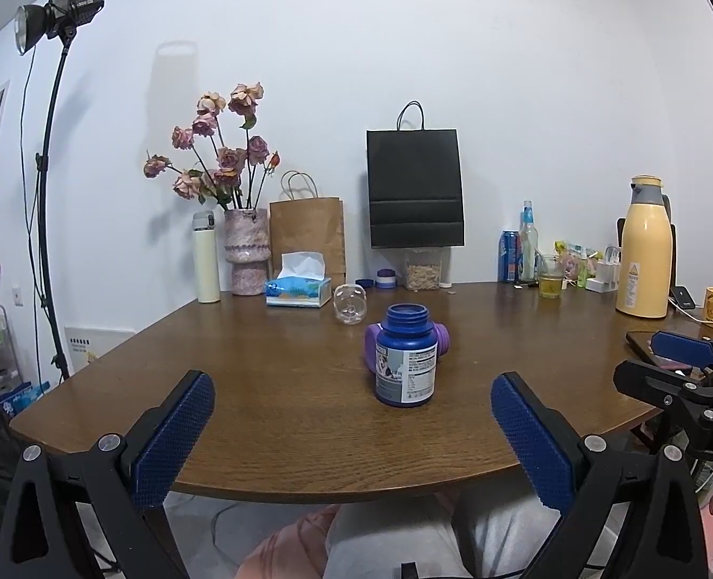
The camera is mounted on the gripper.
The depth of the surface at (280, 29) is 812 mm.
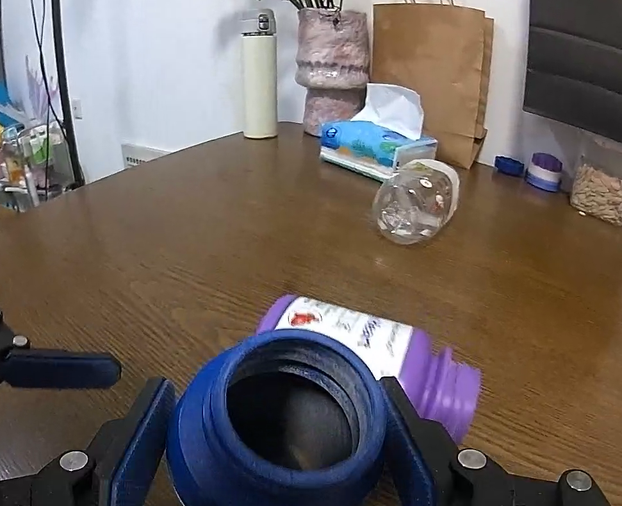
The depth of the surface at (57, 366) is 138 mm.
